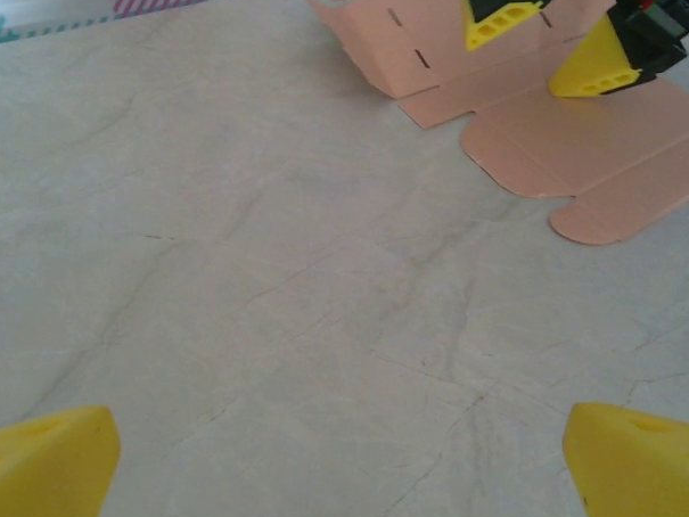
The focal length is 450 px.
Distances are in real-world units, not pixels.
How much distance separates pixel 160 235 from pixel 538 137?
27.5 centimetres

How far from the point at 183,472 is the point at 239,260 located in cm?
11.2

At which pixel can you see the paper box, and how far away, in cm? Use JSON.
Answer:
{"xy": [549, 145], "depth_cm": 33.0}

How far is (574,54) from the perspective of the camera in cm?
35.0

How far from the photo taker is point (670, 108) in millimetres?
366

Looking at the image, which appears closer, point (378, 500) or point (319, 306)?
point (378, 500)

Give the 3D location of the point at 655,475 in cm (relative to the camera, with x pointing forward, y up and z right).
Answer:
(6.9, -3.4, 4.8)

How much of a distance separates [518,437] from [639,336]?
0.10 metres

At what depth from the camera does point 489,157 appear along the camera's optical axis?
0.32 meters

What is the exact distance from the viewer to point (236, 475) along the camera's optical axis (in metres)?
0.19

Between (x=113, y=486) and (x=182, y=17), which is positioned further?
(x=182, y=17)

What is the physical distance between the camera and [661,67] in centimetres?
31.0

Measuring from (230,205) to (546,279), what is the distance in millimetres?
194

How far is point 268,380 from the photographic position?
216 millimetres

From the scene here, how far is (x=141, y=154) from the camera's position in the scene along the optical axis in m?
0.30

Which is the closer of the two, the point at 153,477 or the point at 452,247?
the point at 153,477

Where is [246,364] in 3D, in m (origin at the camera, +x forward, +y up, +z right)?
(0.220, -0.053, -0.049)

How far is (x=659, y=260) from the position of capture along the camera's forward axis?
0.899 feet
